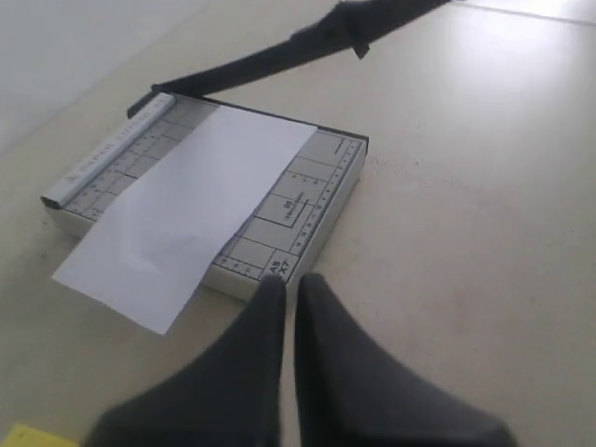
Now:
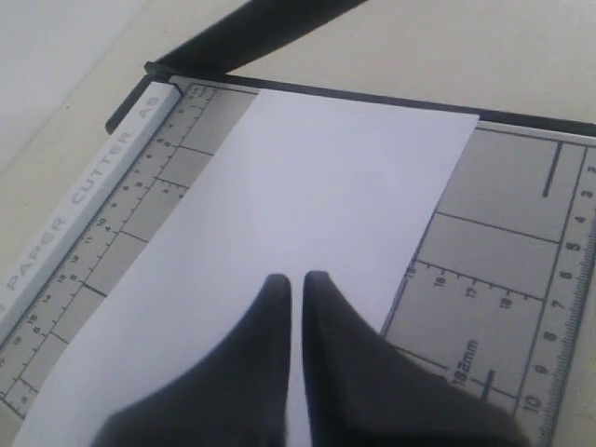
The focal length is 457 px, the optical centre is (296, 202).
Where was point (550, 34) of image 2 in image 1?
[356, 110]
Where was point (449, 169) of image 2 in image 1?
[303, 144]
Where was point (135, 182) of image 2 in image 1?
[150, 135]
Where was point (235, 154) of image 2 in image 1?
[206, 129]
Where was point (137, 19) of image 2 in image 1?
[130, 63]
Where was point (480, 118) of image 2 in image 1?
[317, 128]
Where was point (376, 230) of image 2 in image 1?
[271, 161]
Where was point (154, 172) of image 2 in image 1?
[161, 132]
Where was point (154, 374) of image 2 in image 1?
[166, 205]
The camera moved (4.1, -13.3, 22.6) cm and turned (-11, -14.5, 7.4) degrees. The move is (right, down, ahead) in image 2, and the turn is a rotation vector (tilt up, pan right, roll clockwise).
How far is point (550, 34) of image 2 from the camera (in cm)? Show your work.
In image 1: (356, 110)
Lens distortion: small
With the camera's turn undone = (356, 110) rotated by (11, 14.5, -7.4) degrees = (468, -13)
Parallax in x = 468 - 550 = -82 px
Pixels from centre = 468 - 296 = 172 px
Depth = (focal length * move right - pixels from centre * move ahead) / parallax = (457 * 4.1 - 172 * 22.6) / (-82) = (1873.7 - 3887.2) / (-82) = -2013.5 / (-82) = 24.6 cm
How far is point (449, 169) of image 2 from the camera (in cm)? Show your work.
In image 1: (303, 144)
Lens distortion: small
With the camera's turn undone = (303, 144) rotated by (11, 14.5, -7.4) degrees = (410, 39)
Parallax in y = 39 - 169 = -130 px
Pixels from centre = 39 - 202 = -163 px
Depth = (focal length * move down - pixels from centre * move ahead) / parallax = (457 * (-13.3) - (-163) * 22.6) / (-130) = (-6078.1 - (-3683.8)) / (-130) = -2394.3 / (-130) = 18.4 cm
